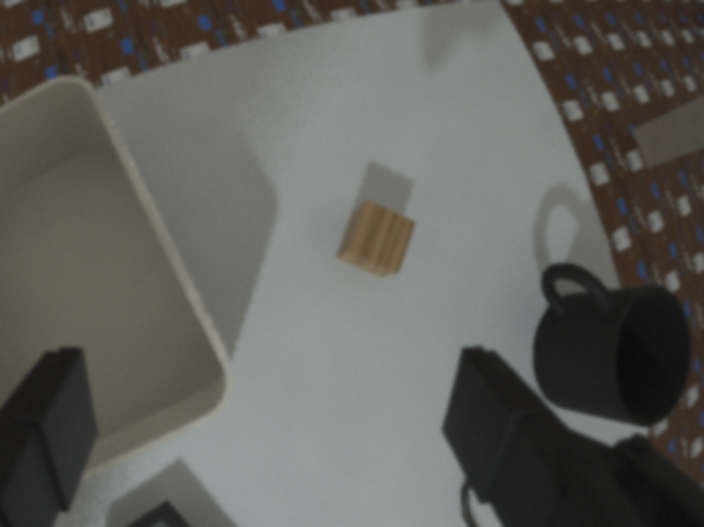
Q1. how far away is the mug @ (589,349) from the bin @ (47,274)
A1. approximately 31.6 cm

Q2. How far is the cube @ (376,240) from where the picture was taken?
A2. approximately 26.1 cm

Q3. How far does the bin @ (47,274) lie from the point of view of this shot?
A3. approximately 23.6 cm

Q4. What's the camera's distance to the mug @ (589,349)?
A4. approximately 26.1 cm

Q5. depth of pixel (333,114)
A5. approximately 29.7 cm

